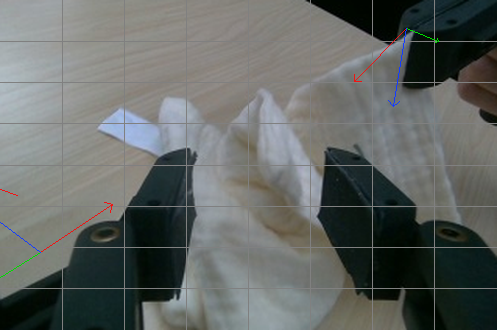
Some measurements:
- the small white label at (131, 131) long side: 44 mm
